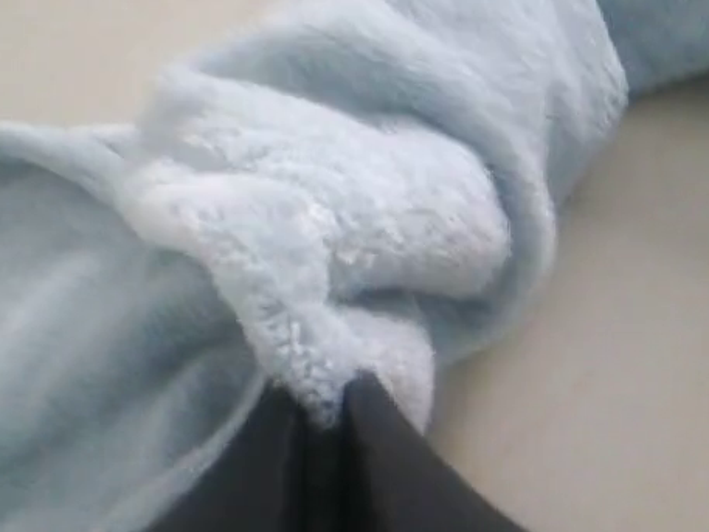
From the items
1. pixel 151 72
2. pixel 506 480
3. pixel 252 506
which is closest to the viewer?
pixel 252 506

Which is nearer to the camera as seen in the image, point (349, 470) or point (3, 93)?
point (349, 470)

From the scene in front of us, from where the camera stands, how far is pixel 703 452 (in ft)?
0.778

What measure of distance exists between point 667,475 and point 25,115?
0.303m

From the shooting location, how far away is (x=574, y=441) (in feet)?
0.799

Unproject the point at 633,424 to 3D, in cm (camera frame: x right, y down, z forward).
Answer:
(8.7, 4.9, 24.4)

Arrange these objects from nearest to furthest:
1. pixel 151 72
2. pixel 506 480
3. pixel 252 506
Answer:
pixel 252 506 < pixel 506 480 < pixel 151 72

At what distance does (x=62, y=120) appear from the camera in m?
0.346

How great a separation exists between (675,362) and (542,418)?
4.7 cm

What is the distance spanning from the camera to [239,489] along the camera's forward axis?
8.0 cm

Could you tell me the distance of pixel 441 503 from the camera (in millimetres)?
79

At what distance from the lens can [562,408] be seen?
0.817 feet

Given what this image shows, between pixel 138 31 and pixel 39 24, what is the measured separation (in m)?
0.057

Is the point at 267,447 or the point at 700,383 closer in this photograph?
the point at 267,447

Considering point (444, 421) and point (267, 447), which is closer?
point (267, 447)

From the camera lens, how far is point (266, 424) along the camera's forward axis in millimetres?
96

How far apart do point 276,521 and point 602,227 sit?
233 mm

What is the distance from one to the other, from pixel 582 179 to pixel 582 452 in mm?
105

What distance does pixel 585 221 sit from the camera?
11.20 inches

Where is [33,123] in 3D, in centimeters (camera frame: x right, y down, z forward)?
(-14.8, -6.6, 34.7)

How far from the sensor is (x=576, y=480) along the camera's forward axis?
0.237 m

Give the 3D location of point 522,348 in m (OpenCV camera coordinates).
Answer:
(0.056, 0.028, 0.262)
